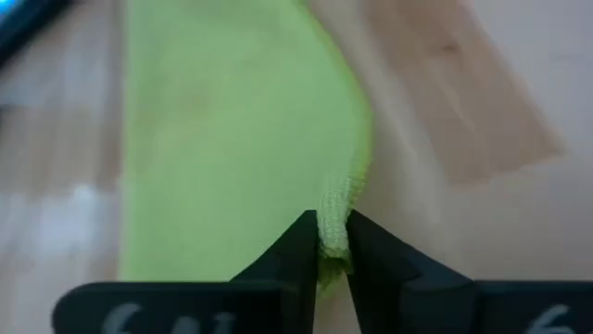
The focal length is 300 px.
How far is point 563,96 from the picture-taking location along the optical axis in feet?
0.35

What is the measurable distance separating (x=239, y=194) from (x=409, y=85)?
9.7 centimetres

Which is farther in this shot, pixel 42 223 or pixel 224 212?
pixel 42 223

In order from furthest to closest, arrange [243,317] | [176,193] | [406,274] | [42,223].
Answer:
[42,223], [176,193], [406,274], [243,317]

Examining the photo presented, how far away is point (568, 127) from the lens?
0.339 ft

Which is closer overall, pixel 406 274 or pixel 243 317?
pixel 243 317

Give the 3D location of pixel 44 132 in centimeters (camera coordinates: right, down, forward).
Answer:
(-25.3, -3.8, 29.4)

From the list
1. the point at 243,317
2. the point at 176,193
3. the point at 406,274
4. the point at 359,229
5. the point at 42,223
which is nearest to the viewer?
the point at 243,317

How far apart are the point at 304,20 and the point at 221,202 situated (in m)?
0.11

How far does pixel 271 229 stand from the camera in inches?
5.54

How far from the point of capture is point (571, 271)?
3.61 inches

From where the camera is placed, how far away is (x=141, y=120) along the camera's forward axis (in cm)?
21.9

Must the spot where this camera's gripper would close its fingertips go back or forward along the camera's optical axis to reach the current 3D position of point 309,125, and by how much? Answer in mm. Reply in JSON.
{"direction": "forward", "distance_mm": 39}

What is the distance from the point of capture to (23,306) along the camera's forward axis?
217 mm

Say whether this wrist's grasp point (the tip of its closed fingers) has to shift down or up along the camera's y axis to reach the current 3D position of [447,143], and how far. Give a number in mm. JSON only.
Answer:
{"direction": "up", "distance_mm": 30}

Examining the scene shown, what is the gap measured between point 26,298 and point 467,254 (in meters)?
0.29

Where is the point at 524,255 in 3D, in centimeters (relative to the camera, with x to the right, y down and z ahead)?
(7.4, 2.8, 9.8)

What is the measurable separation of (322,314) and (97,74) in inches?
11.57

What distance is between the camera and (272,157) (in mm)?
153

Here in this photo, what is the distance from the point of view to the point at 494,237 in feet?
0.34

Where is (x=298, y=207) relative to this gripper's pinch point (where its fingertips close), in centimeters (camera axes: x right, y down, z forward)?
(-1.0, -0.2, 2.8)

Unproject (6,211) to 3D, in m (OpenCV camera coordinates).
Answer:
(-0.271, 0.038, 0.276)

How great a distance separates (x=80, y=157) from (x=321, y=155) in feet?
0.72

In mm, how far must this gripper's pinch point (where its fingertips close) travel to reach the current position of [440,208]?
44

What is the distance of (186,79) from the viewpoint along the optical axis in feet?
0.68

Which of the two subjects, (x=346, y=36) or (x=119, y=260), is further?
(x=119, y=260)

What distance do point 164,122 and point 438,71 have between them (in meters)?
0.17
